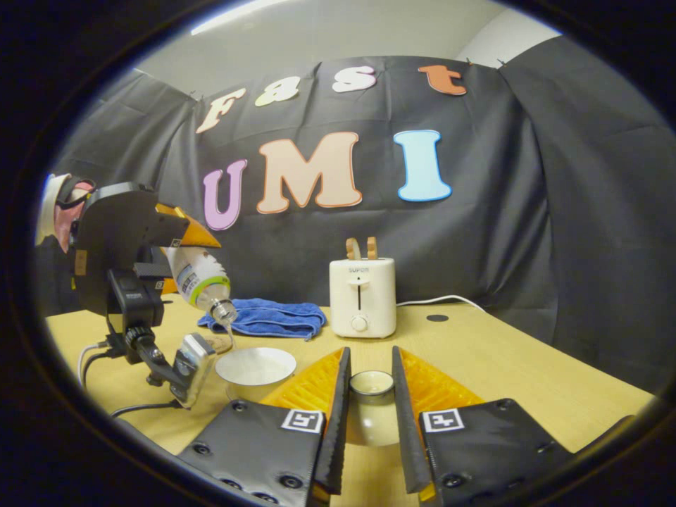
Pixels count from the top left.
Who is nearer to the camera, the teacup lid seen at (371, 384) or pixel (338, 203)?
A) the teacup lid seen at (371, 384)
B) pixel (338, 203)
A)
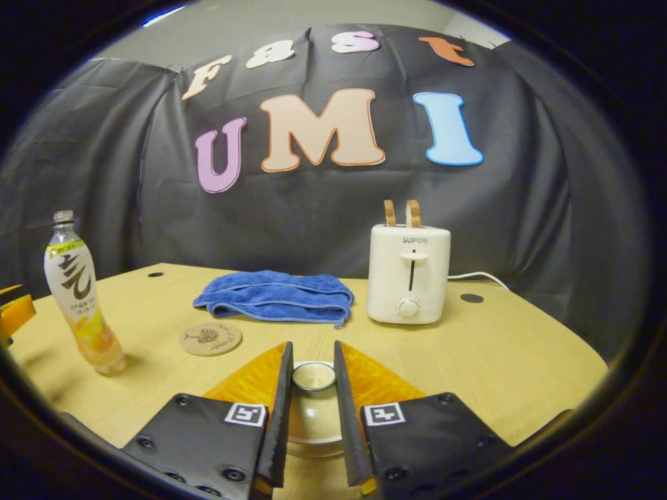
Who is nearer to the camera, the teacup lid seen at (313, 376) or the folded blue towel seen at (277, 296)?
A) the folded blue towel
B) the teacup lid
B)
